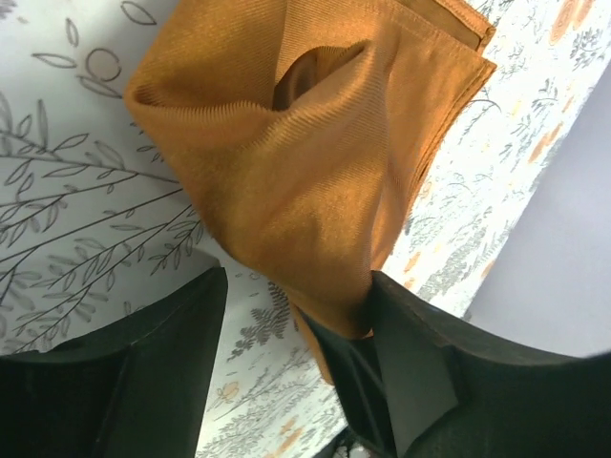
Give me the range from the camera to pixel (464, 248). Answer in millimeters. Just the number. 418
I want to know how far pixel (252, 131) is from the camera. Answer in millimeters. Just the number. 93
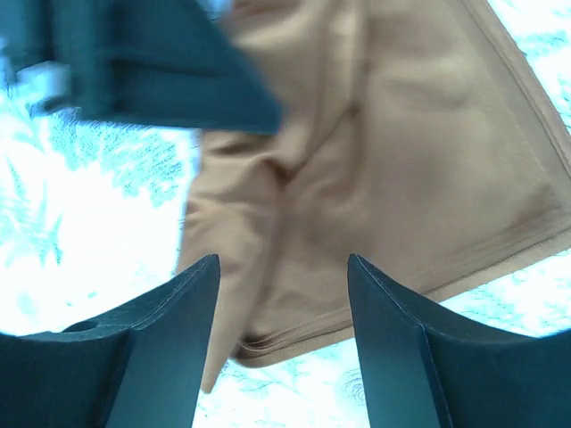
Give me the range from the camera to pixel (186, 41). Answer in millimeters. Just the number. 131
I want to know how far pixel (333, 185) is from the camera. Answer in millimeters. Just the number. 194
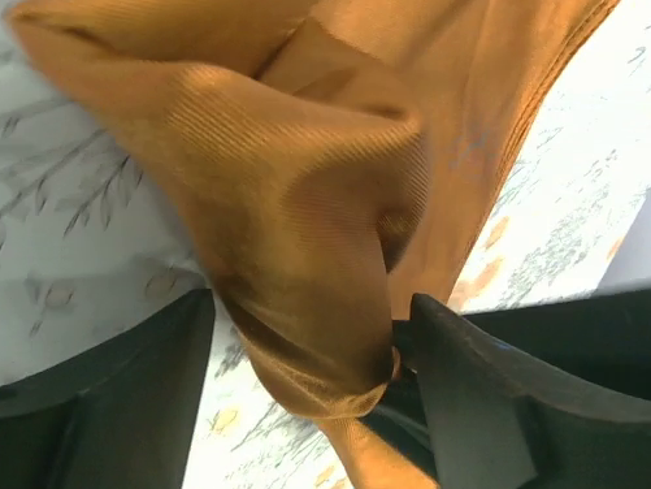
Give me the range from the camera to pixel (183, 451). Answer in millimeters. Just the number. 124
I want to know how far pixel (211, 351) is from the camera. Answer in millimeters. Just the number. 167
